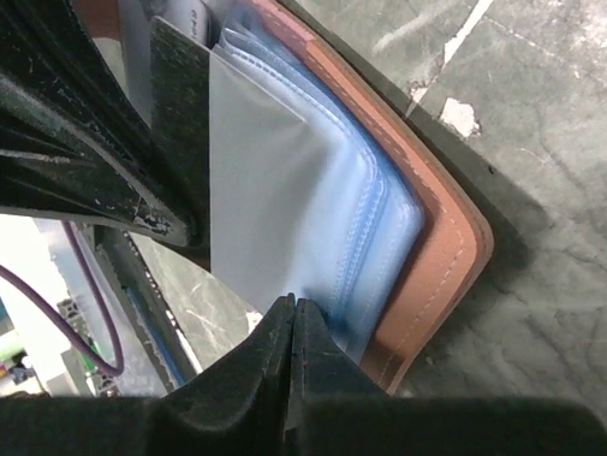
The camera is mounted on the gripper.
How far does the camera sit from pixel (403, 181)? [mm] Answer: Approximately 101 mm
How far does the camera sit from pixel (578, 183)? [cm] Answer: Approximately 7.7 cm
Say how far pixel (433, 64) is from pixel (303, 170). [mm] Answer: Approximately 44 mm
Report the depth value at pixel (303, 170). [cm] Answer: Approximately 12.6 cm
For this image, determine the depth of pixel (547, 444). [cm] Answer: Approximately 3.0 cm
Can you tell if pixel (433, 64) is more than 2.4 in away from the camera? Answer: Yes
